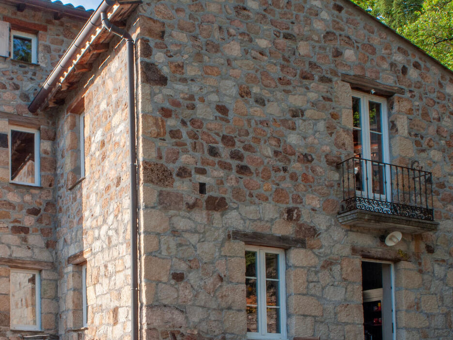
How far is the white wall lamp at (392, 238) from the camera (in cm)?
984.4
